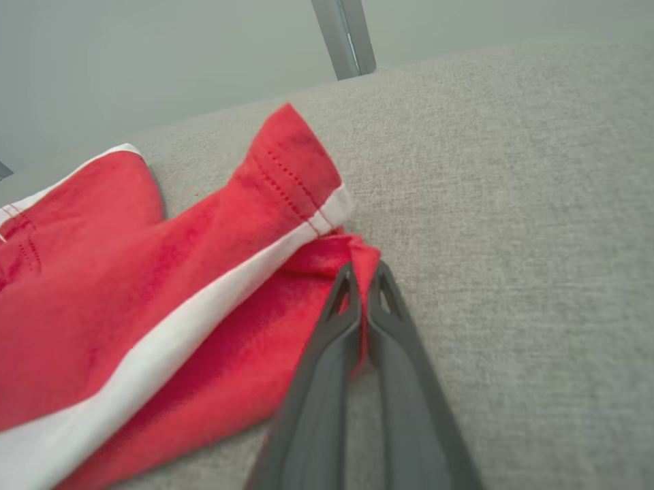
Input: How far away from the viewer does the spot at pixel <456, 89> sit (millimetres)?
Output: About 190 millimetres.
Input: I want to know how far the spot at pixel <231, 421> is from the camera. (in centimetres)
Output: Roughly 9.8 centimetres.
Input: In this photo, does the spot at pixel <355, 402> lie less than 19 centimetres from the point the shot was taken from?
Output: Yep
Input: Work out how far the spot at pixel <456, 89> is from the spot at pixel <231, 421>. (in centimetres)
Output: The distance is about 19.8 centimetres.
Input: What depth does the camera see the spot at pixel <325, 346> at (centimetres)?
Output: The depth is 7.3 centimetres.
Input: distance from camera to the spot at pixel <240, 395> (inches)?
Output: It's 3.9 inches away.
